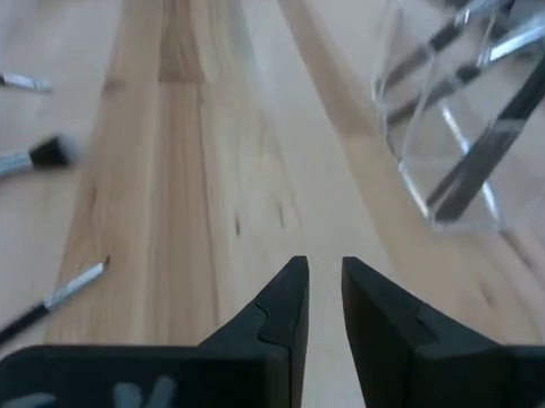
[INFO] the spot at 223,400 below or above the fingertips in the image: below
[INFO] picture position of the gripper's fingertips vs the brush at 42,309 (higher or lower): higher
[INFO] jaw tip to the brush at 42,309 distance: 14.5 centimeters
